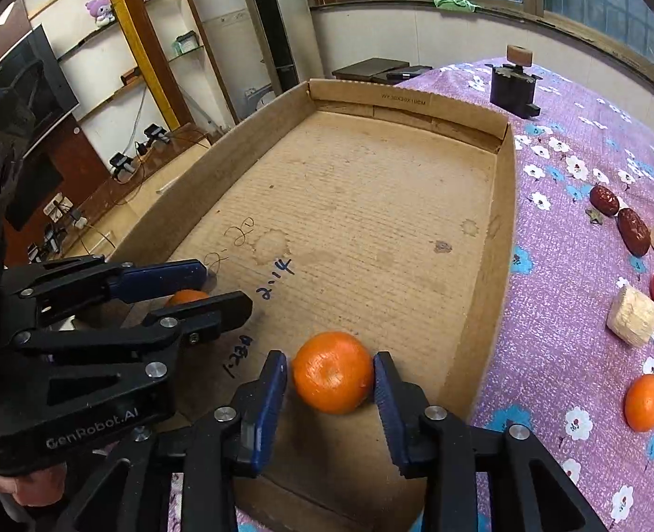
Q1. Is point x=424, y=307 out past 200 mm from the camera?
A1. No.

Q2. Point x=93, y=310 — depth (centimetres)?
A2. Roughly 13.7 cm.

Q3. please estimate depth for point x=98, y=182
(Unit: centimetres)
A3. Roughly 139.5 cm.

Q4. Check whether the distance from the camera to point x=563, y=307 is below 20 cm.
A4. Yes.

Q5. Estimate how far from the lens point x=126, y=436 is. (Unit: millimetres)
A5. Roughly 57 mm.

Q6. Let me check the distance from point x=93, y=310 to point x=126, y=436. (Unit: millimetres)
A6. Roughly 122 mm.

